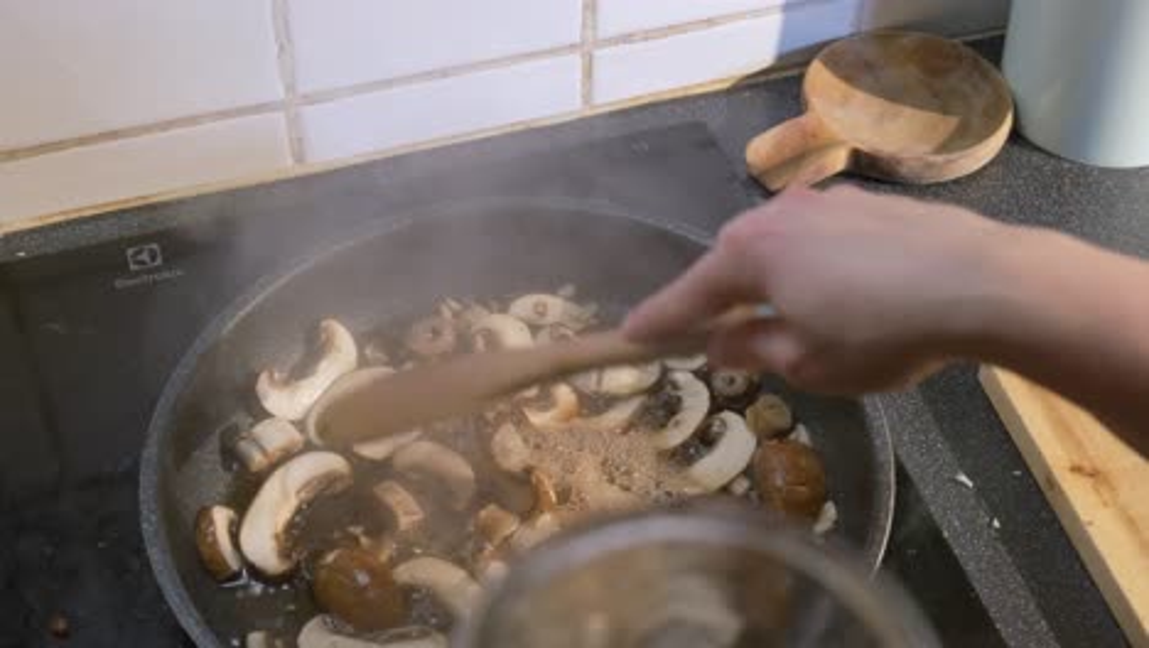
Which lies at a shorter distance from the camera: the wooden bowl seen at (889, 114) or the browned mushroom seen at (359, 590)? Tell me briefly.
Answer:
Looks like the browned mushroom.
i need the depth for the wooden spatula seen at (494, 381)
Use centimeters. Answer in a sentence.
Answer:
The camera is 83.2 centimeters from the wooden spatula seen at (494, 381).
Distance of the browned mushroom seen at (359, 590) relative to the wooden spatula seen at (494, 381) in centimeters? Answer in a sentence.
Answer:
It comes to 13.4 centimeters.
